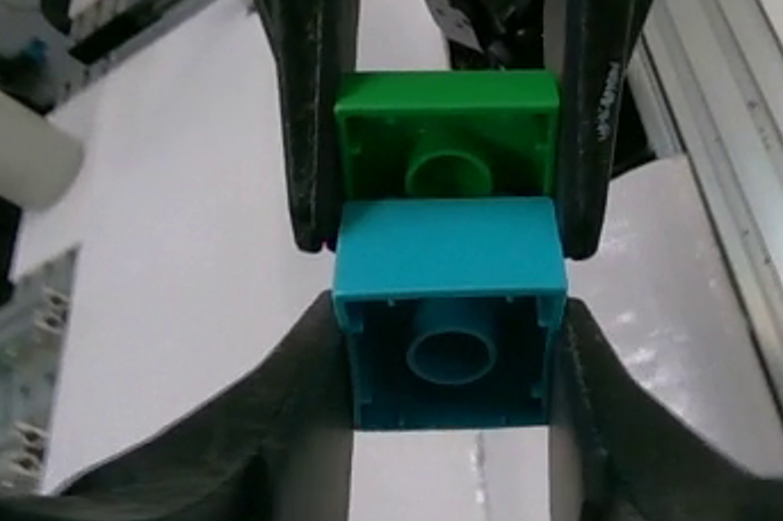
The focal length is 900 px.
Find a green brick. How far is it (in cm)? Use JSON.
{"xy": [423, 135], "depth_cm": 12.8}
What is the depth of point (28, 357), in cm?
72.4
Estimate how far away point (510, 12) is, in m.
0.456
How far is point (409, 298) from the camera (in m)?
0.120
